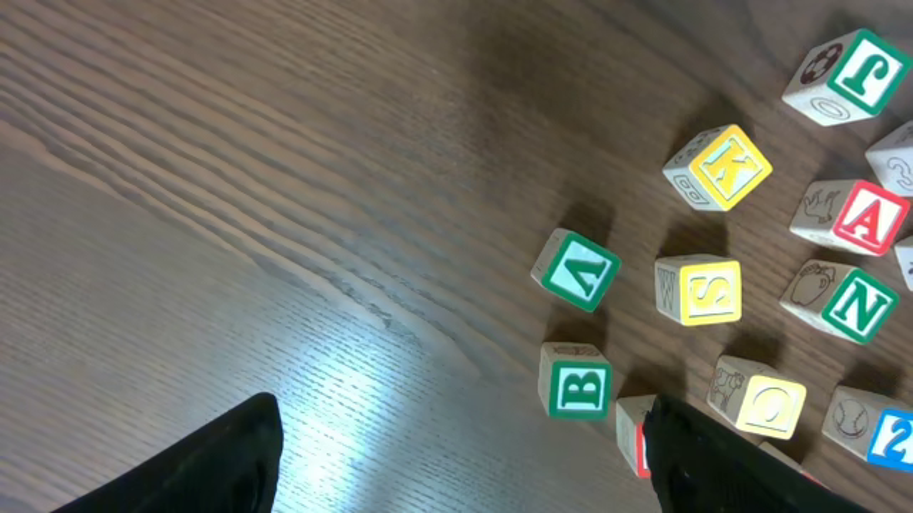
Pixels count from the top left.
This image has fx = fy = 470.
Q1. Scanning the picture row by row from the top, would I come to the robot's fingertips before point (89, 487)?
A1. Yes.

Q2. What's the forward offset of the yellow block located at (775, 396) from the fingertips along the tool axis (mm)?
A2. That'd be 106 mm.

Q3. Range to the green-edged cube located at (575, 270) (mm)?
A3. That's 223 mm.

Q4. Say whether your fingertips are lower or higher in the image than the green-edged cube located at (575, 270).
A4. The fingertips are lower in the image.

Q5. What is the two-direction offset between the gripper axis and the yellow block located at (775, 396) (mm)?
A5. You'd move 159 mm right and 93 mm down.

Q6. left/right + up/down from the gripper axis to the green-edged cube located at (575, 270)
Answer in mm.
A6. It's 56 mm right and 31 mm down.

